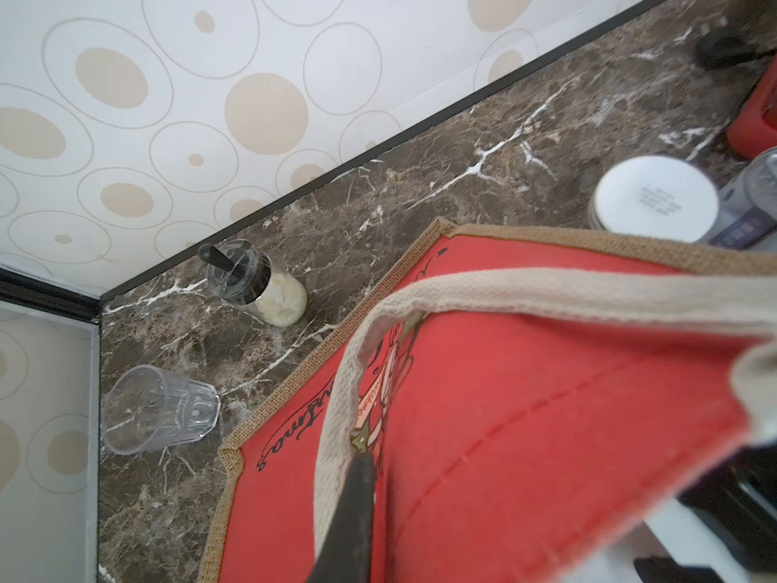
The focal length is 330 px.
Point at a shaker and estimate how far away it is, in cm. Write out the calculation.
Location: (246, 278)
Opposite edges: (233, 305), (268, 257)
Apparent span = sqrt((268 - 233)^2 + (305 - 257)^2) = 59 px
Actual span ≈ 5.9 cm
Distance from the camera = focal length * actual span / apparent span = 330 * 5.9 / 59 = 33.0 cm
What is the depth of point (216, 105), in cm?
39.4
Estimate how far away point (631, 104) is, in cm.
40.2
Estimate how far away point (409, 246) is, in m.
0.42
